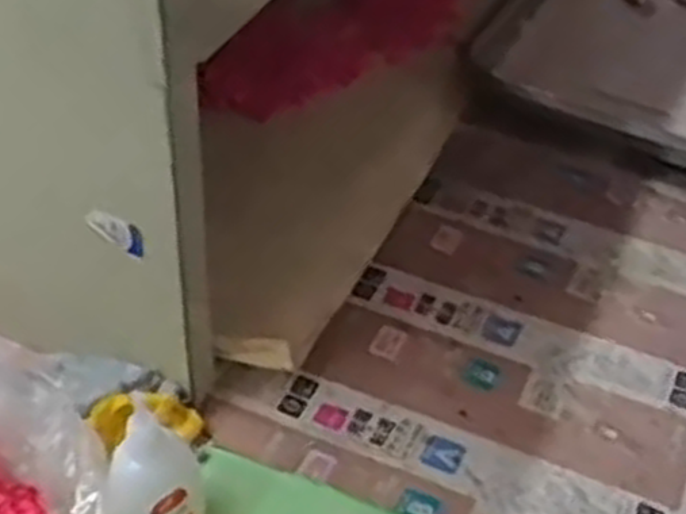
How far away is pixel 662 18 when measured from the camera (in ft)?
2.59

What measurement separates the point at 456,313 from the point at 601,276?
0.295 ft

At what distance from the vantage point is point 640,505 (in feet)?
1.71

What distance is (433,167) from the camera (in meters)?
0.70

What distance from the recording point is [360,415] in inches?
22.30

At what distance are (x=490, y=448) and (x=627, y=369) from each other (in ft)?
0.29

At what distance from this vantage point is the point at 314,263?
636 millimetres

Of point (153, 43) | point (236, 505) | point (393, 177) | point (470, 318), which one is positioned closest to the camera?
point (153, 43)

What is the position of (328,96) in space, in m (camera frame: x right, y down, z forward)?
(-0.010, -0.110, 0.732)

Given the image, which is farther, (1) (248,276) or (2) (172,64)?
(1) (248,276)

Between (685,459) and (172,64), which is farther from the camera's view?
(685,459)

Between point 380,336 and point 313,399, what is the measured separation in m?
0.06

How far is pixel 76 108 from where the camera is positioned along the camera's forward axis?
1.497 ft

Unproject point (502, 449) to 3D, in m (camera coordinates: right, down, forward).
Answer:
(0.082, 0.099, 0.549)

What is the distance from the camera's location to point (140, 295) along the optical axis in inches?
20.50

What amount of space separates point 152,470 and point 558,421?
0.697ft

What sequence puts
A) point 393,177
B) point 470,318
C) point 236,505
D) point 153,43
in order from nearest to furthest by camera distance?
point 153,43
point 236,505
point 470,318
point 393,177

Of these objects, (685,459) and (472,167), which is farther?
(472,167)

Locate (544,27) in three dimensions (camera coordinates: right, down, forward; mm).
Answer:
(149, -169, 779)

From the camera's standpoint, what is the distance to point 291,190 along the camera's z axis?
27.09 inches

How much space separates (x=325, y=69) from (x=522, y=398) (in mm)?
308

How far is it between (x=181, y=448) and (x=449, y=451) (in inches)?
5.53

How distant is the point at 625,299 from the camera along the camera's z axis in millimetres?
614
